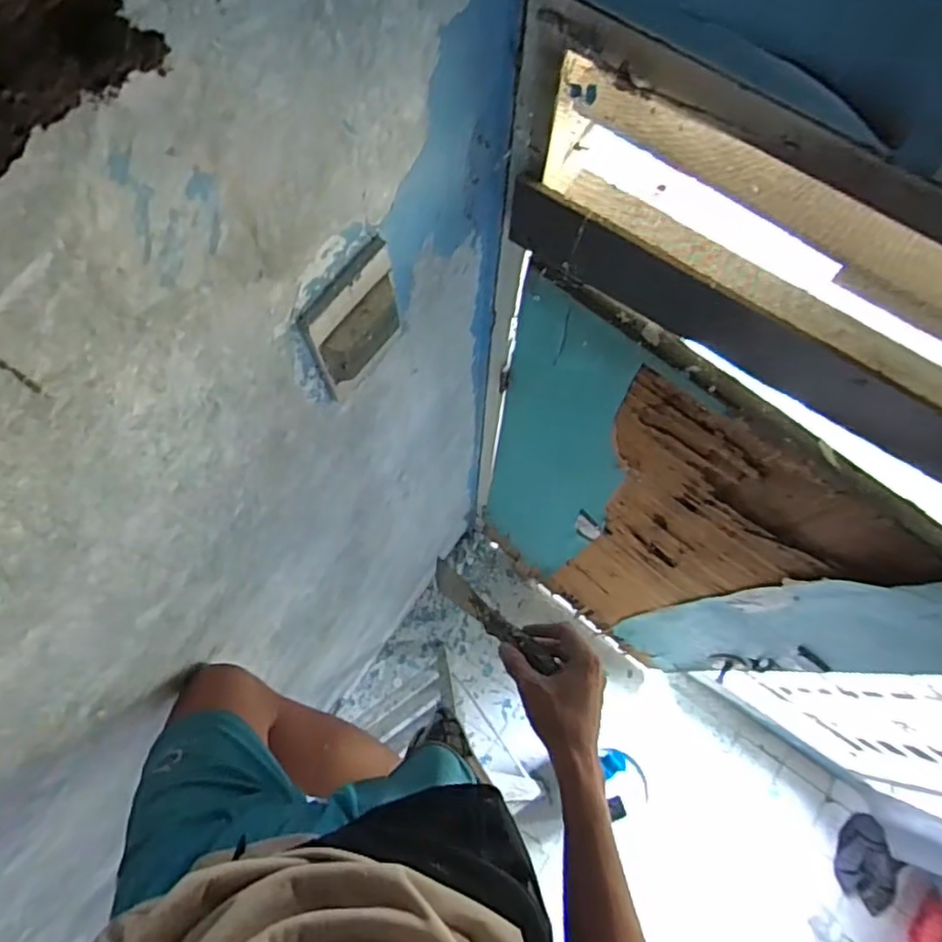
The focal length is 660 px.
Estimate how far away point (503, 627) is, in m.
0.71
